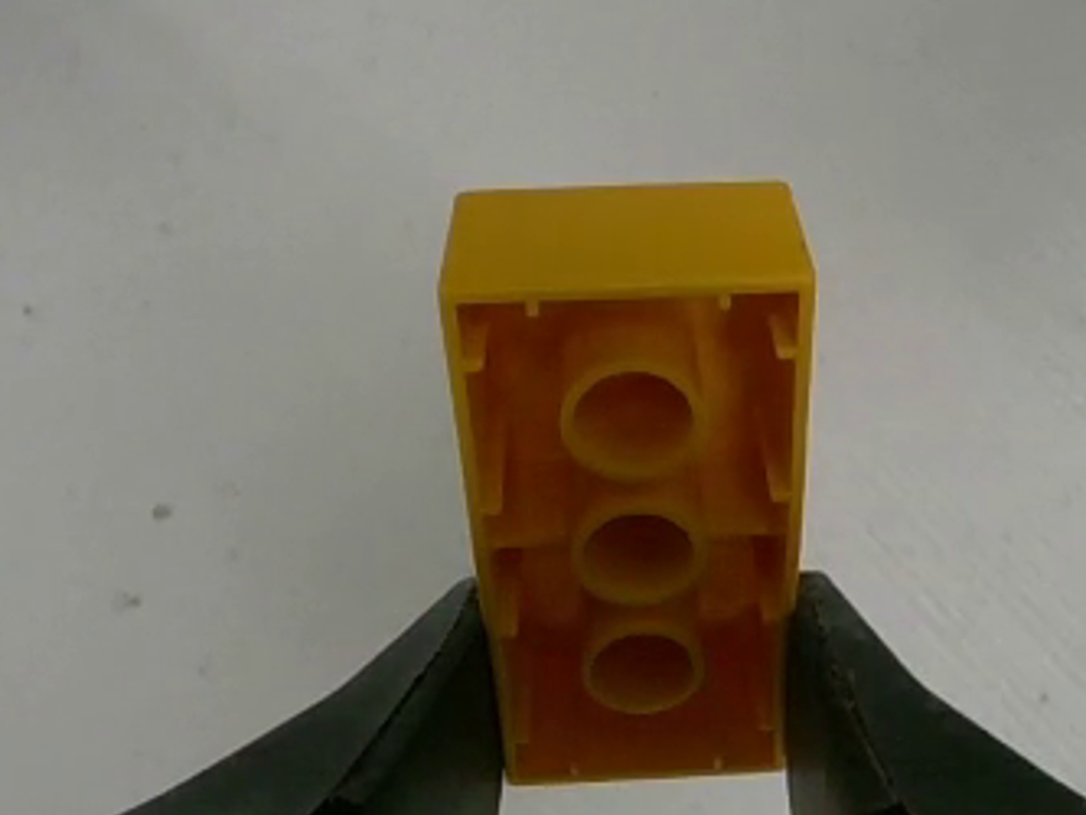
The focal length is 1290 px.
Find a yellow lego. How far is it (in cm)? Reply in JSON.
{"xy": [627, 324], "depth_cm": 11.2}
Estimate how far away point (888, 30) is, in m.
0.320
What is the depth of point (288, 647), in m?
0.350
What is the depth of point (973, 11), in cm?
31.6
